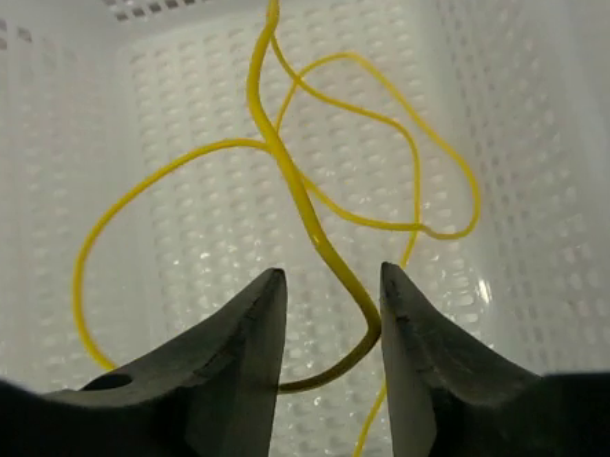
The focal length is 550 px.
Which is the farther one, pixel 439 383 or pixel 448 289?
pixel 448 289

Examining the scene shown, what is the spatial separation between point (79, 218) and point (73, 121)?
55mm

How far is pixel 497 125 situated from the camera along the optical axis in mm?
235

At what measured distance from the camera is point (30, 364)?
25.2 centimetres

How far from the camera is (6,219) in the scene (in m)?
0.26

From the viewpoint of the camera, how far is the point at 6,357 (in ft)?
0.79

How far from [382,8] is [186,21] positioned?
116mm

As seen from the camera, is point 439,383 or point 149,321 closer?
point 439,383

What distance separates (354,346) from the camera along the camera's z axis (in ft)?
0.93

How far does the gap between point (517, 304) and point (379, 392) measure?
82 mm

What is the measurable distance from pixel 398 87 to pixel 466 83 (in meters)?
0.05

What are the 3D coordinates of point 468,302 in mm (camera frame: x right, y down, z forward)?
(84, 38, 275)

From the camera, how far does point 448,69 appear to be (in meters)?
0.27

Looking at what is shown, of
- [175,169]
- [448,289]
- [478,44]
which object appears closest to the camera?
[478,44]

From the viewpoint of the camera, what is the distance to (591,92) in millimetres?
183

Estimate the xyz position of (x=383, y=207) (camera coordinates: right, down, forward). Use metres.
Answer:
(0.042, -0.012, 0.291)

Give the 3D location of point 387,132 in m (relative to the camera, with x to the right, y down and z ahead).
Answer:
(0.046, -0.053, 0.295)

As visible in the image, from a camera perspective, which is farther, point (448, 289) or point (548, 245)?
point (448, 289)

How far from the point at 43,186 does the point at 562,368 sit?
25.9 centimetres

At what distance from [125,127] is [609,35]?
0.28 m

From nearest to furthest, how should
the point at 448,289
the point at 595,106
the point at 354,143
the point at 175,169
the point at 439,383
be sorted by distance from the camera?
the point at 439,383 → the point at 595,106 → the point at 448,289 → the point at 354,143 → the point at 175,169

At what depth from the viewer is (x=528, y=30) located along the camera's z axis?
194 mm

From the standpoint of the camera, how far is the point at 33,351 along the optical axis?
10.03 inches
